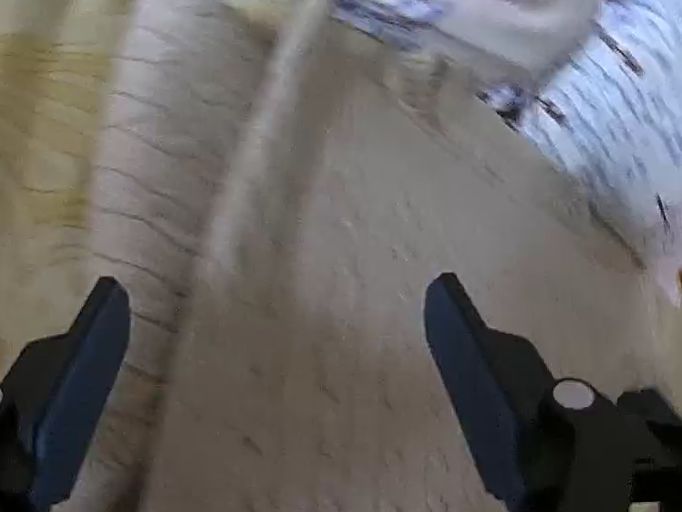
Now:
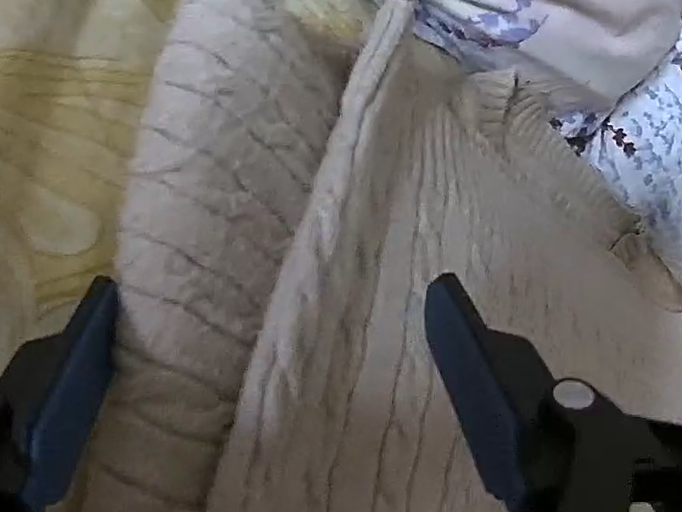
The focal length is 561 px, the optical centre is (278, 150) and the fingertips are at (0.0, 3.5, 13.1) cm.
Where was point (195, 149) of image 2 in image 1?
[153, 105]
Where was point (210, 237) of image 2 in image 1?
[166, 173]
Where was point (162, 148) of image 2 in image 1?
[128, 107]
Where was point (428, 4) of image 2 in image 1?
out of view
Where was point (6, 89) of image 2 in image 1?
[5, 66]
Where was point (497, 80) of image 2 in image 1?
[421, 58]
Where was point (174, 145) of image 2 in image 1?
[137, 104]
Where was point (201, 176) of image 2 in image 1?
[158, 126]
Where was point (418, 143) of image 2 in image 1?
[346, 111]
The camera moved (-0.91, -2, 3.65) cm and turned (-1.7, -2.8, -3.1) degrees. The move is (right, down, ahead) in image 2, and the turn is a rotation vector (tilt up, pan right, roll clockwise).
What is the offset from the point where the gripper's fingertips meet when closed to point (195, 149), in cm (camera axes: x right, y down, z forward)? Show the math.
In image 1: (153, 105)
Lens distortion: small
Without the rotation = (153, 105) rotated by (1.7, 2.8, 3.1) degrees = (184, 83)
Shift in y = 83 − 149 = -66 px
Pixels from centre = 83 − 150 = -67 px
Depth = (focal length × move down − pixels from centre × move ahead) / shift = (561 × (-2) − (-67) × 3.65) / (-66) = (-1122 − (-244.55)) / (-66) = -877.45 / (-66) = 13.3 cm
Right of the camera = (x − centre x) × depth / focal length = (195 − 278) × 13.3 / 561 = -2.0 cm
Down from the camera = (y − centre y) × depth / focal length = (149 − 150) × 13.3 / 561 = 0.0 cm
From the fingertips = (right, down, depth) − fingertips = (-2.0, 0.0, 13.3) − (0.0, 3.5, 13.1) = (-2.0, -3.5, 0.2) cm
Between the fingers? no
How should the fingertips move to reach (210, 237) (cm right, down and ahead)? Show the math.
In image 1: (166, 173)
Lens distortion: small
Without the rotation = (166, 173) rotated by (1.7, 2.8, 3.1) degrees = (194, 151)
Shift in y = 151 − 237 = -86 px
Pixels from centre = 151 − 150 = 1 px
Depth = (focal length × move down − pixels from centre × move ahead) / shift = (561 × (-2) − 1 × 3.65) / (-86) = (-1122 − 3.65) / (-86) = -1125.65 / (-86) = 13.1 cm
Right of the camera = (x − centre x) × depth / focal length = (210 − 278) × 13.1 / 561 = -1.6 cm
Down from the camera = (y − centre y) × depth / focal length = (237 − 150) × 13.1 / 561 = 2.0 cm
From the fingertips = (right, down, depth) − fingertips = (-1.6, 2.0, 13.1) − (0.0, 3.5, 13.1) = (-1.6, -1.5, 0.0) cm
Between the fingers? maybe
